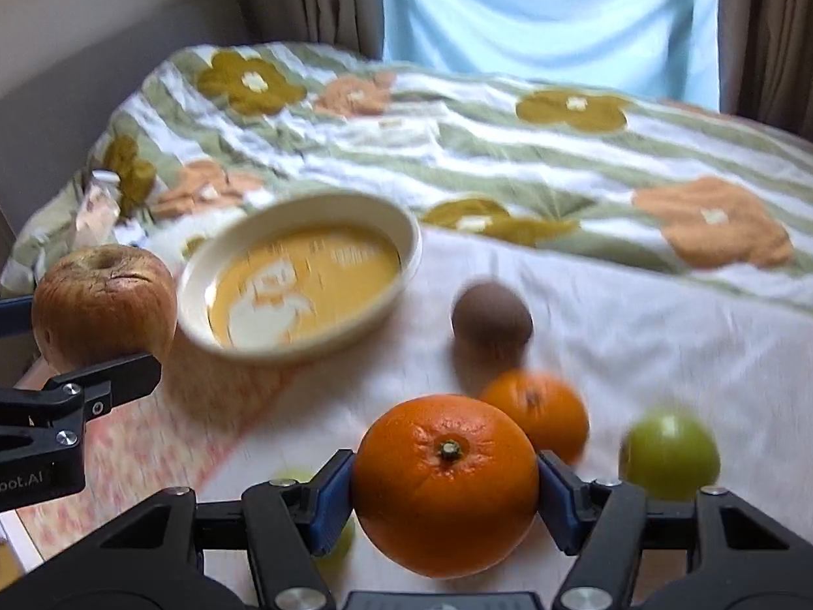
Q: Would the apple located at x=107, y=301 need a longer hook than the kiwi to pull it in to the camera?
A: no
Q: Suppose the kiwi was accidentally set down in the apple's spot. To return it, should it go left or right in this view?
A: right
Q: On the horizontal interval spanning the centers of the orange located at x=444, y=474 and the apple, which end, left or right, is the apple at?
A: left
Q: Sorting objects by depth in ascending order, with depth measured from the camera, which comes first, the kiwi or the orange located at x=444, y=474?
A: the orange
